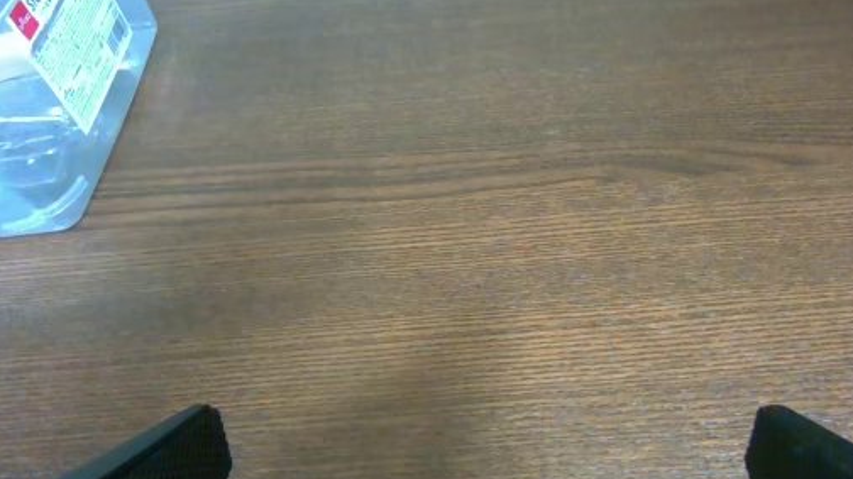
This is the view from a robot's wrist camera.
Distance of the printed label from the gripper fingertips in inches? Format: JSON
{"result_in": 10.5}
